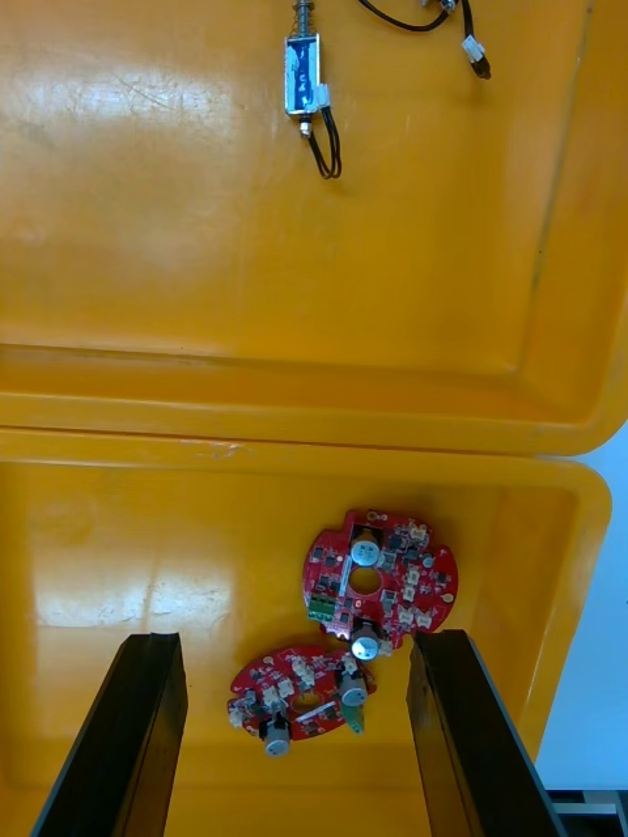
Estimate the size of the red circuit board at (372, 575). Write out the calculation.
True size ≈ 9.1 cm
Edge pixels: (309, 552), (452, 606)
Size in pixels = √((452 − 309)² + (606 − 552)²) = 153 px
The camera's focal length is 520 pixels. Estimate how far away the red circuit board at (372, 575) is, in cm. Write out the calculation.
Depth = focal length × true size ÷ size in pixels = 520 × 9.1 ÷ 153 = 30.9 cm
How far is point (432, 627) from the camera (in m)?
0.305
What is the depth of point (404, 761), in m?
0.359
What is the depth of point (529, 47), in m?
0.234
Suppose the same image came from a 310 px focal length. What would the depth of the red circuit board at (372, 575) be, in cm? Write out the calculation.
Depth = focal length × true size ÷ size in pixels = 310 × 9.1 ÷ 153 = 18.4 cm
